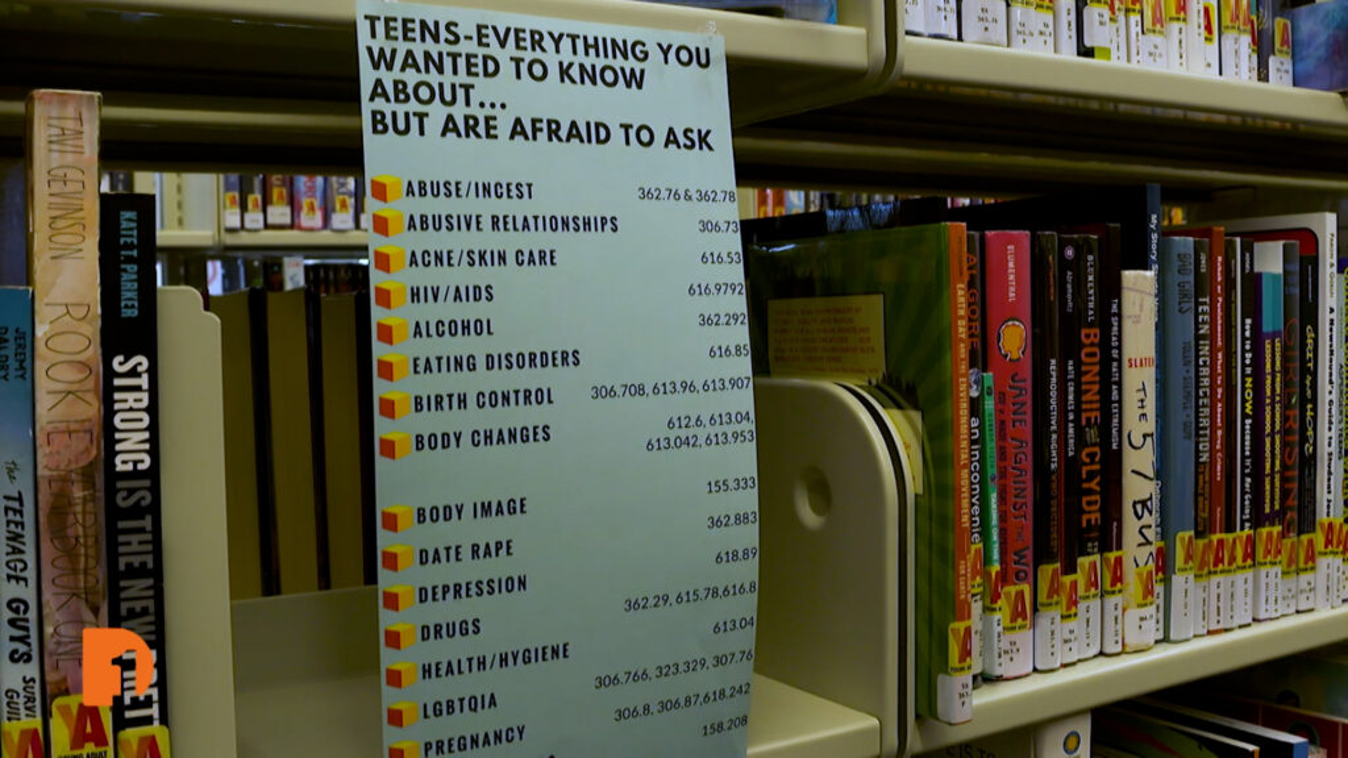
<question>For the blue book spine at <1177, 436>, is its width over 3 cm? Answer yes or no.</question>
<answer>no</answer>
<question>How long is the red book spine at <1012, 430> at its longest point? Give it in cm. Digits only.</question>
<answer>23.6</answer>
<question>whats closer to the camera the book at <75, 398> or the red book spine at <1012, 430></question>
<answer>book</answer>
